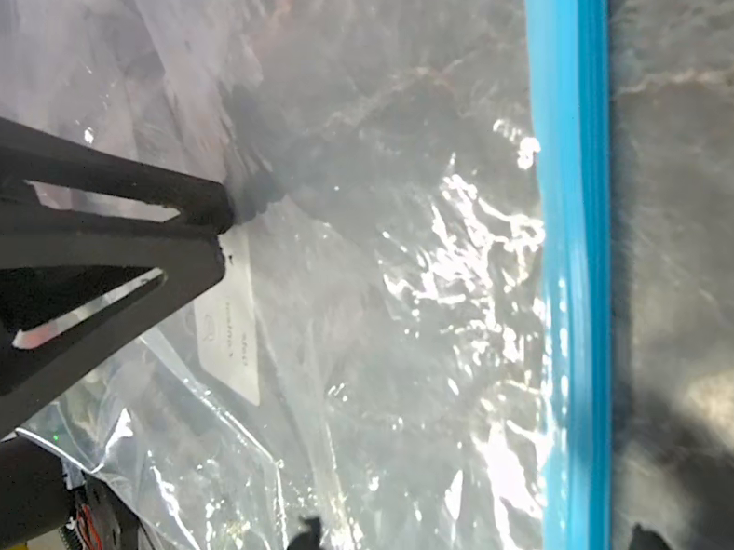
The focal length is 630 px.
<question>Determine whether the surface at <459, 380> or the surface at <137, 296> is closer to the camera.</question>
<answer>the surface at <459, 380></answer>
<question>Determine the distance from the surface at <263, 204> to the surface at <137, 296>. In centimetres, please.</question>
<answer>4.2 cm</answer>
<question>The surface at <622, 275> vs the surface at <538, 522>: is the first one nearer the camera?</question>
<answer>yes</answer>
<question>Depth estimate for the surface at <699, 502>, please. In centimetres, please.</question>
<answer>9.4 cm</answer>
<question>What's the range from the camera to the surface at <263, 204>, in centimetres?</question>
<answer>19.7 cm</answer>
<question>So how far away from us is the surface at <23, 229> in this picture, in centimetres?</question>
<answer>17.2 cm</answer>
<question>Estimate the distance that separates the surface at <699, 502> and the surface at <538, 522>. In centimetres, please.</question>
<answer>3.7 cm</answer>
